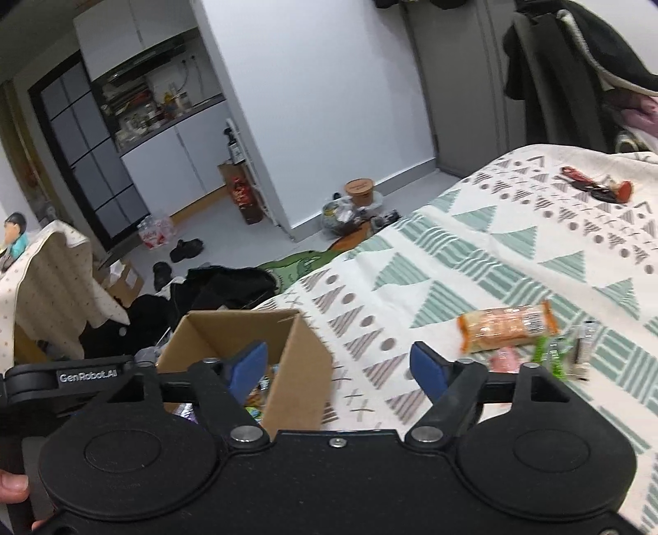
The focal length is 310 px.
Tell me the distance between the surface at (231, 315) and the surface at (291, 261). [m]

Approximately 1.0 m

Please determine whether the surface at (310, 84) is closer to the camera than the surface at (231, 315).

No

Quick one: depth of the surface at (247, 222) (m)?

Approximately 1.7 m

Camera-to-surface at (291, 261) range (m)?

Approximately 1.3 m

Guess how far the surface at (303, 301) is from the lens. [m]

Approximately 0.4 m

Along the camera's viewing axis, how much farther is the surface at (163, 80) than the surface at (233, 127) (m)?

Approximately 0.7 m

